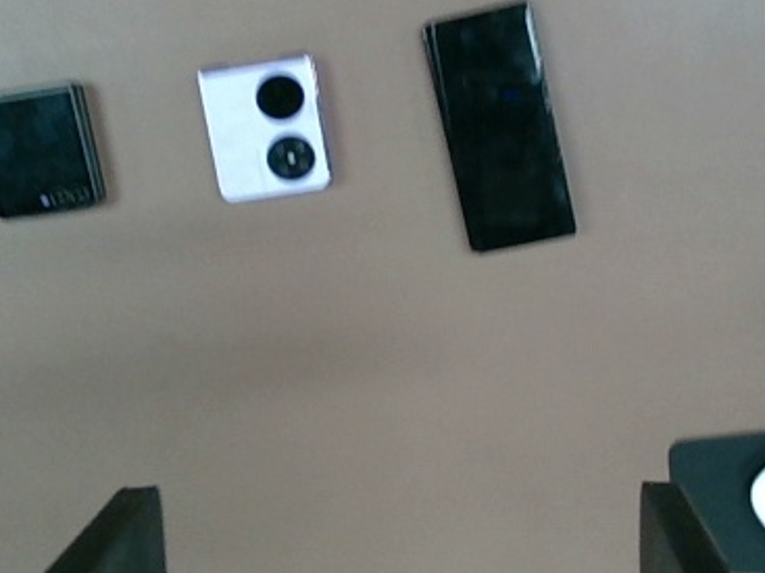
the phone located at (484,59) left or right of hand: Right
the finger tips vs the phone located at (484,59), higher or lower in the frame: Lower
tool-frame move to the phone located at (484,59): Right by 2.8 cm, up by 11.7 cm and forward by 36.7 cm
